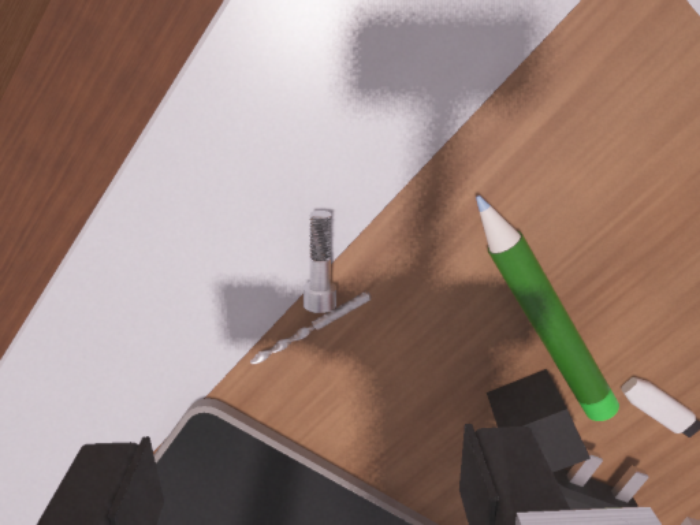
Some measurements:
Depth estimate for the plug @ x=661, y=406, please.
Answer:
21.6cm
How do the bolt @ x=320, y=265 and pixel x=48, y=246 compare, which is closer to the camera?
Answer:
The bolt @ x=320, y=265
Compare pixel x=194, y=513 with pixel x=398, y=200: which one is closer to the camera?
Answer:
Pixel x=398, y=200
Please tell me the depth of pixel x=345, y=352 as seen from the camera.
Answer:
21.8cm
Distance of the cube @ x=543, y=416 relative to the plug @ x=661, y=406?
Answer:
5.7cm
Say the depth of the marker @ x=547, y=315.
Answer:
19.3cm
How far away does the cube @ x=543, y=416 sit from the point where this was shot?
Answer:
19.7cm
